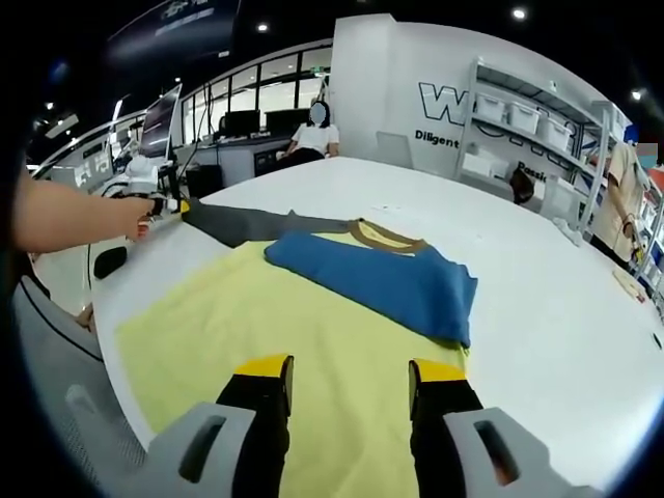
(1) Please verify whether the lens is less than 20 in from the surface at <448, 268>.
Solution: Yes.
(2) distance the surface at <222, 112> and the surface at <422, 261>
Solution: Around 216.3 in.
(3) What's the camera's distance to the surface at <304, 316>?
Solution: Around 8.9 in.
(4) In terms of distance from the camera, does the surface at <422, 261> exceed the surface at <406, 302>?
Solution: Yes.
(5) Could you tell me how far apart the surface at <448, 268> and the surface at <406, 302> really are?
Solution: Around 3.7 in.
(6) Estimate how far from the lens the surface at <354, 176> is.
Solution: Around 28.3 in.
